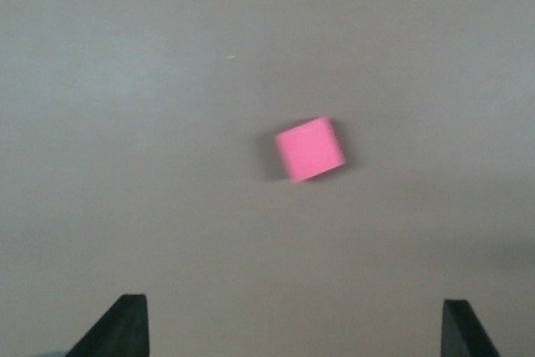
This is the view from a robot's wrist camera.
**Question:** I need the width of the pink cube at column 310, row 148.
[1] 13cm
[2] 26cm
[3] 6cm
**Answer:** 3

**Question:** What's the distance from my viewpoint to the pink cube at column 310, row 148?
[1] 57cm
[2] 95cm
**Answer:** 1

